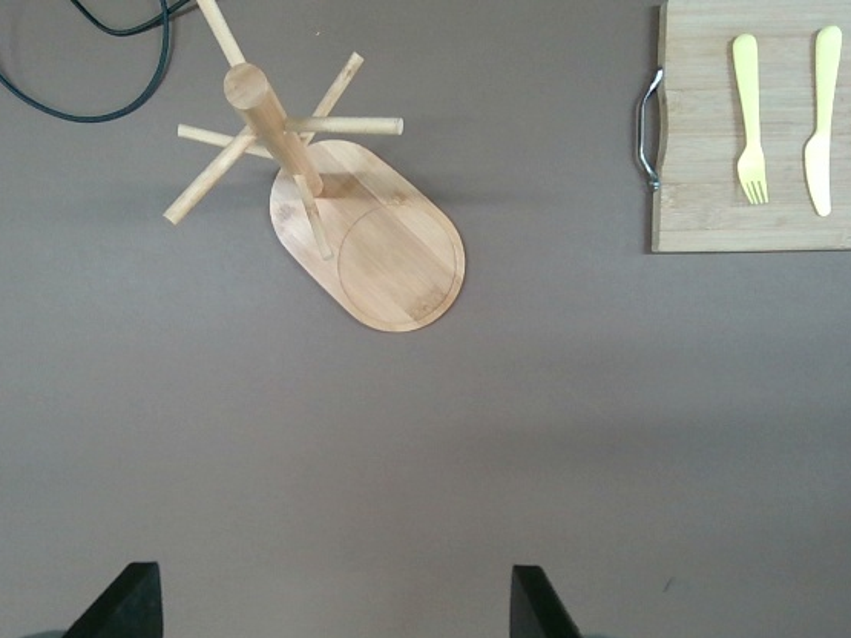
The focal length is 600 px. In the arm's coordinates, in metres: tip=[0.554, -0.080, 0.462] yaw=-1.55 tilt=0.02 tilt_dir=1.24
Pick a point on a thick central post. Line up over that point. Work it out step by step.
Thick central post: at (250, 92)
Spot straight below the gripper: (373, 398)
Offset right in the picture ≈ -0.055 m
Offset up in the picture ≈ 0.202 m
Picture right, in the arm's axes = (cos(yaw), sin(yaw)) = (cos(-1.55), sin(-1.55)) = (0.021, -1.000)
Picture up, in the arm's axes = (-sin(yaw), cos(yaw)) = (1.000, 0.021)
Move = offset right × picture right + offset up × picture up = -0.055 × (0.021, -1.000) + 0.202 × (1.000, 0.021) = (0.201, 0.059) m
Target = tip + move = (0.554, -0.080) + (0.201, 0.059) = (0.755, -0.021) m
Distance to move = √(0.201² + 0.059²) = 0.209 m
Lined up to begin with (within 0.02 m)? 0.209 ≥ 0.02, so no
